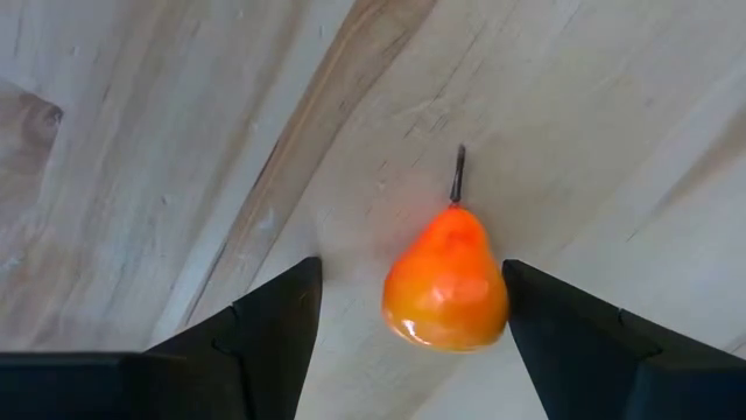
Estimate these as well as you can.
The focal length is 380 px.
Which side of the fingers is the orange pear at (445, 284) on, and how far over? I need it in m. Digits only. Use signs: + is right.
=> 0.006
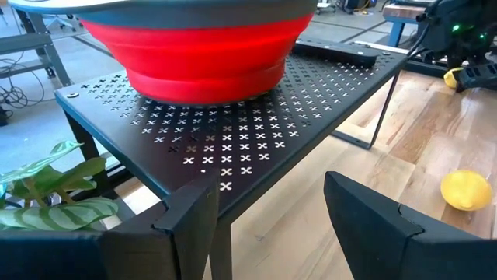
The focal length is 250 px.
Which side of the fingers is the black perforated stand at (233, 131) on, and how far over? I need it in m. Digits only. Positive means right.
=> -0.023
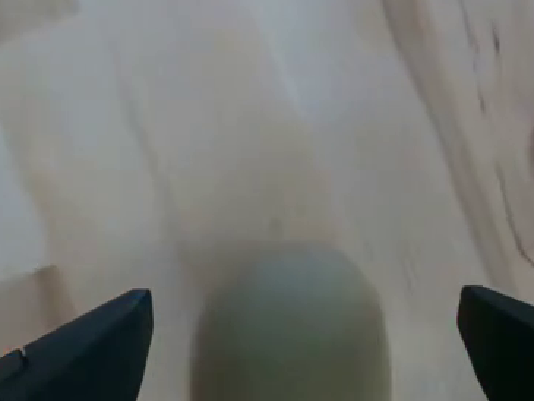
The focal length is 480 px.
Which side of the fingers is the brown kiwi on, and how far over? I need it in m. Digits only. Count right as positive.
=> -0.003
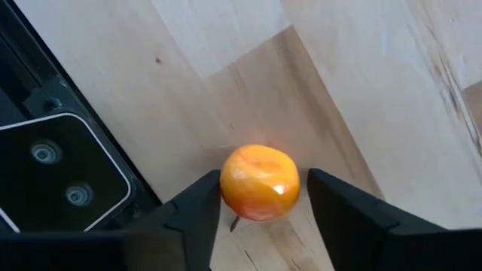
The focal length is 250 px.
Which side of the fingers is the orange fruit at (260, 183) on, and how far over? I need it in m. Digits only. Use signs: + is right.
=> -0.005
